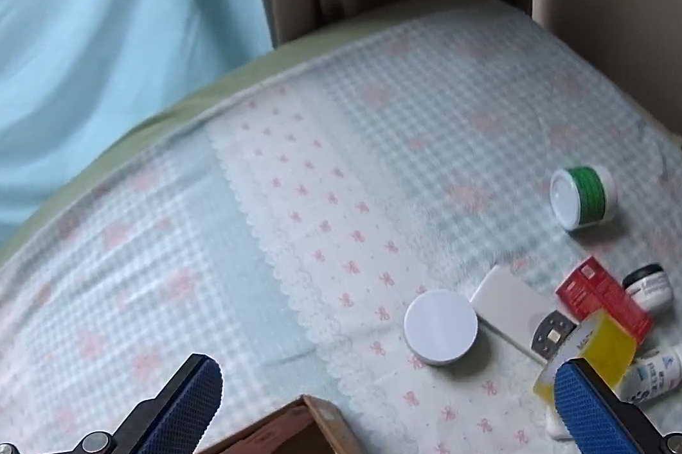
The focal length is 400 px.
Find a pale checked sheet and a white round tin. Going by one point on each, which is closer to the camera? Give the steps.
Pale checked sheet: at (325, 214), depth: about 45.5 cm
White round tin: at (441, 329), depth: about 36.6 cm
Comparison: 36.6 < 45.5
Closer to the camera: white round tin
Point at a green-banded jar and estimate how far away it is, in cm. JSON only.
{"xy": [582, 196], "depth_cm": 37.7}
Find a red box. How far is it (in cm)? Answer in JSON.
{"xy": [602, 296], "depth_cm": 33.2}
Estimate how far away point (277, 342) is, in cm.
39.6
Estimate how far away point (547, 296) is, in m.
0.391
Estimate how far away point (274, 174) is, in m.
0.487
